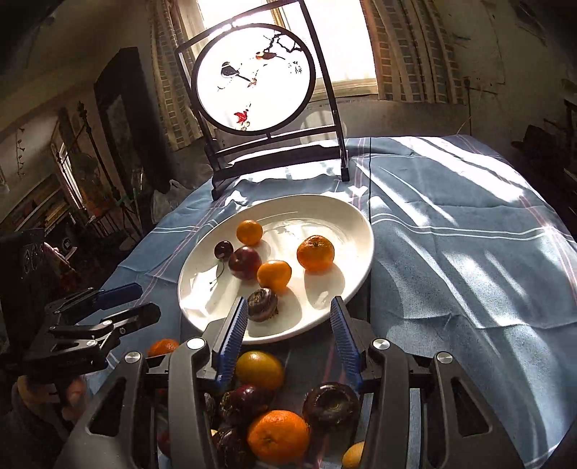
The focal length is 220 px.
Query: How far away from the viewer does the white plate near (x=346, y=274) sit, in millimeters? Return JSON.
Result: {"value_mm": 239}
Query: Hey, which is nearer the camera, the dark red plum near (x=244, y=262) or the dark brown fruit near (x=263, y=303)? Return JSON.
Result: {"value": "dark brown fruit"}
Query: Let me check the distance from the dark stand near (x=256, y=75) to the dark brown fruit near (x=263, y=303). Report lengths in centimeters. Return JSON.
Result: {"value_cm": 49.5}
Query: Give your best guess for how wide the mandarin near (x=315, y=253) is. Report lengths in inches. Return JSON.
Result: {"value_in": 1.7}
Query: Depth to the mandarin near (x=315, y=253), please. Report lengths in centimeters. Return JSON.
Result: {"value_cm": 24.2}
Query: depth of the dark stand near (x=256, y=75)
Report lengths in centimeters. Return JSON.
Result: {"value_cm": 40.3}
